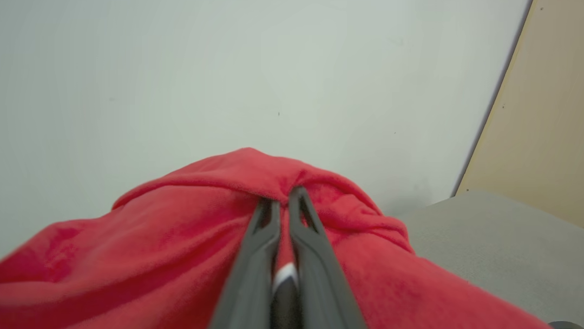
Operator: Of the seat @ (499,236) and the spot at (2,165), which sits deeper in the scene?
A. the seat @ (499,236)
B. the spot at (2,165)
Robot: A.
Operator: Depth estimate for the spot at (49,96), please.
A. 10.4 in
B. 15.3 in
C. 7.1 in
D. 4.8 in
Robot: B.
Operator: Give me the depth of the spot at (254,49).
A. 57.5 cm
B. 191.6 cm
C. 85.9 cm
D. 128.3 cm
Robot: A.
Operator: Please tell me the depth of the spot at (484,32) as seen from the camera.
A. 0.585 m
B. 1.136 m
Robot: B.
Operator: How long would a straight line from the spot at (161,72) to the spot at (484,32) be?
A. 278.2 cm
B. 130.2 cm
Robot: B.
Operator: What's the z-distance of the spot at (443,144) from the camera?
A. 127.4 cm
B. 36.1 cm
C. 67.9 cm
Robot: A.
